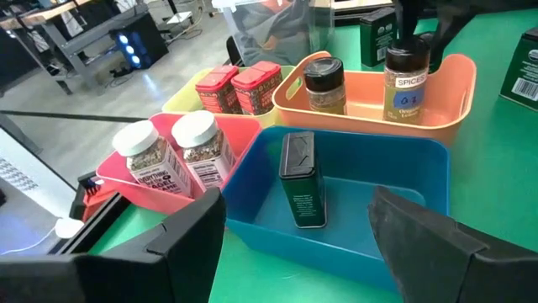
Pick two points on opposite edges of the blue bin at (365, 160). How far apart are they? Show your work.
True size ≈ 13.4 cm
Edge pixels: (317, 268), (355, 133)
Apparent size = √((355 - 317)² + (268 - 133)²) = 140 px
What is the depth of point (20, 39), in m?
3.00
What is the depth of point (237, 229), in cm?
24.5
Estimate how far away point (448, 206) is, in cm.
19.6
